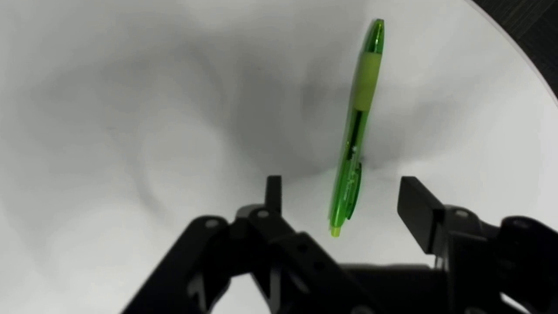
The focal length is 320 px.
Give me the depth of point [309, 67]. Give it in mm.
183 millimeters.

100 millimeters: is the pen located at [355, 130] farther than that from the camera?
Yes.

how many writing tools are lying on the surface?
There is one.

does point [502, 173] sit closer to the lens than point [284, 221] does
No.

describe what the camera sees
A translucent green pen lies on a white surface with a curved edge, with black gripper fingers in the foreground at the bottom.

